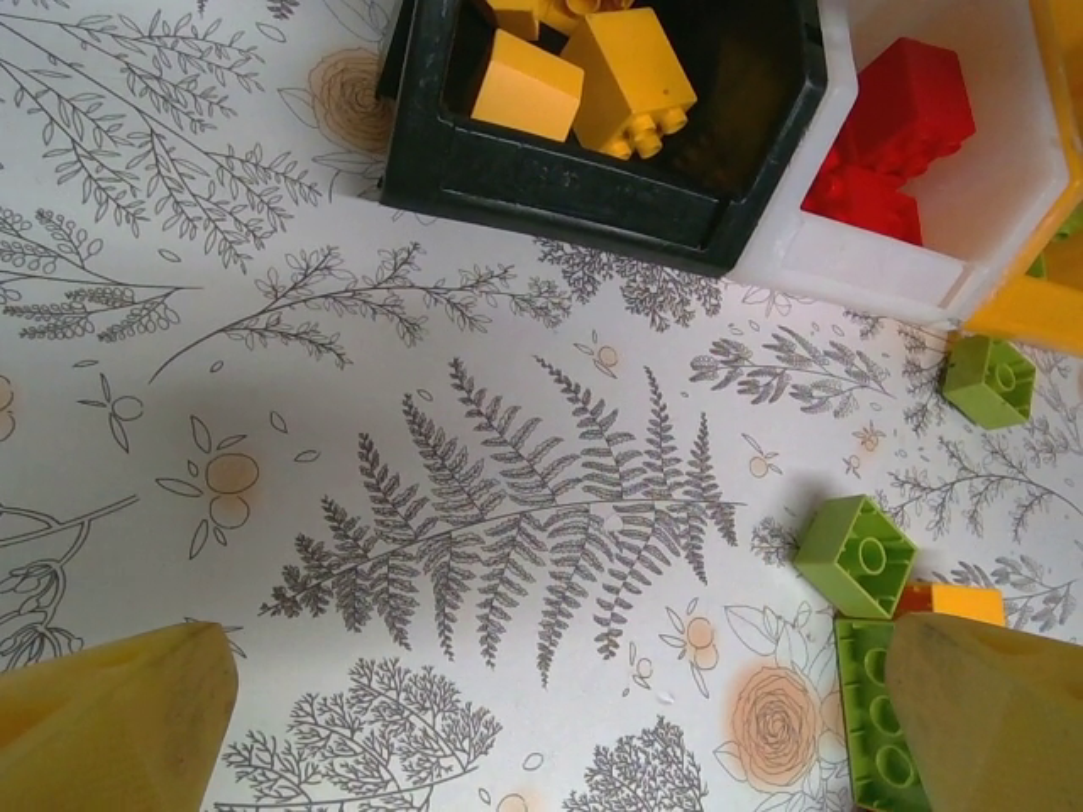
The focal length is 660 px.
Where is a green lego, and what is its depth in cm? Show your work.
Pixel: (990, 376)
Opposite edges: (946, 372), (1031, 394)
Size in the image = √((1031 − 946)² + (394 − 372)²) = 88 px
Actual size ≈ 3.9 cm
Distance from the camera = focal length × actual size ÷ size in the image = 660 × 3.9 ÷ 88 = 29.2 cm
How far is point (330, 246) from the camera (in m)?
0.201
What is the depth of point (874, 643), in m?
0.238
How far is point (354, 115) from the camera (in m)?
0.214
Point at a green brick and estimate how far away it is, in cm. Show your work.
Pixel: (855, 557)
Opposite edges: (823, 594), (892, 525)
Size in the image = √((892 − 823)² + (594 − 525)²) = 98 px
Actual size ≈ 3.6 cm
Distance from the camera = focal length × actual size ÷ size in the image = 660 × 3.6 ÷ 98 = 24.2 cm
